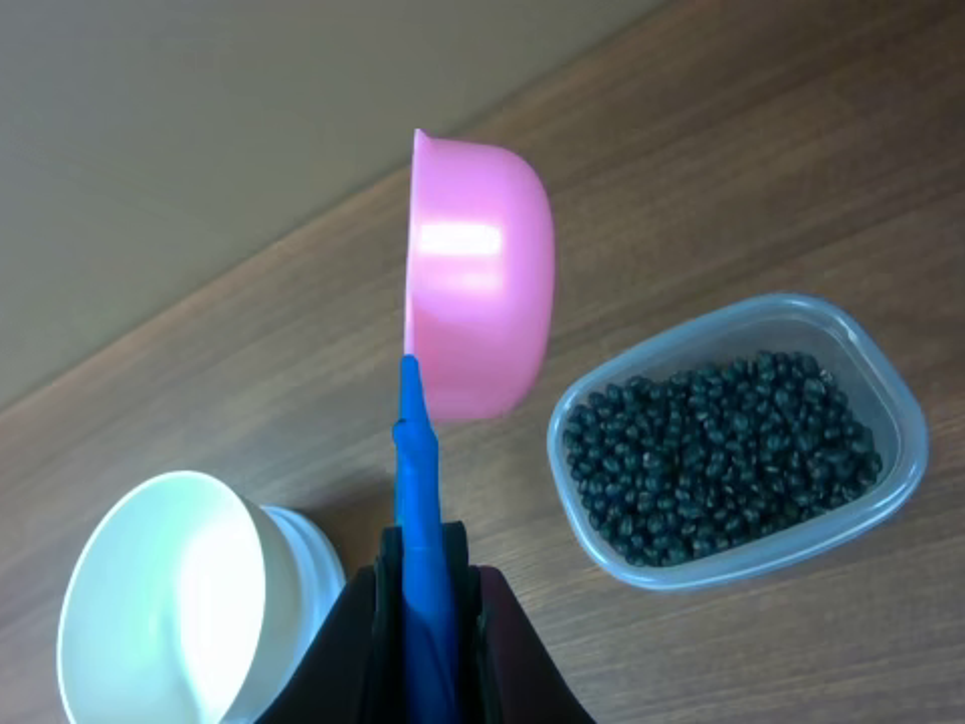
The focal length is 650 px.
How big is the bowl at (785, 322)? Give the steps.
Real span ≈ 16.1 cm
Opposite edges: (567, 512), (901, 378)
Span in the image = √((901 − 567)² + (512 − 378)²) = 360 px
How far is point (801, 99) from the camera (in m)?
0.43
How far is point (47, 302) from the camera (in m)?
0.61
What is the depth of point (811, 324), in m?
0.32
